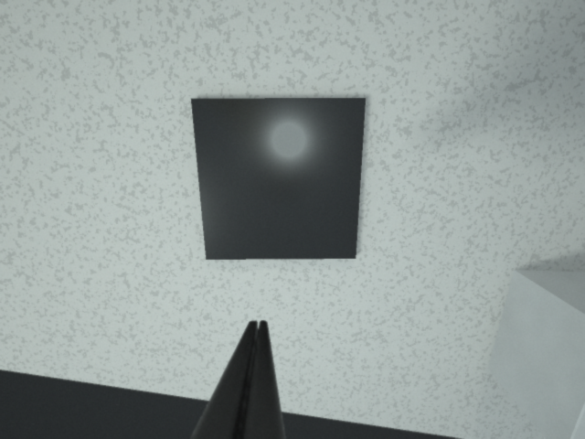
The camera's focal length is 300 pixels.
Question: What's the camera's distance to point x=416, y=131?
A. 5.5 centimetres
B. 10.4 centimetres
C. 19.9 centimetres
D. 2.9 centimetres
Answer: C. 19.9 centimetres

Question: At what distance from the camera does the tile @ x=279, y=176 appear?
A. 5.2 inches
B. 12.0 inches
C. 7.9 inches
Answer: C. 7.9 inches

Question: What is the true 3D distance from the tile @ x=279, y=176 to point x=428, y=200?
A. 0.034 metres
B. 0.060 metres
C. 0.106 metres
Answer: C. 0.106 metres

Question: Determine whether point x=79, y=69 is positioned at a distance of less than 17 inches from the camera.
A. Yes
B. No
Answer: A. Yes

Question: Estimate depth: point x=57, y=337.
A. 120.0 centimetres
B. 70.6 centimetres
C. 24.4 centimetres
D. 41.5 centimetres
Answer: C. 24.4 centimetres

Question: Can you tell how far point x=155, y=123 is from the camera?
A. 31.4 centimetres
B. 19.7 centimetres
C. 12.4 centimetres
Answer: B. 19.7 centimetres

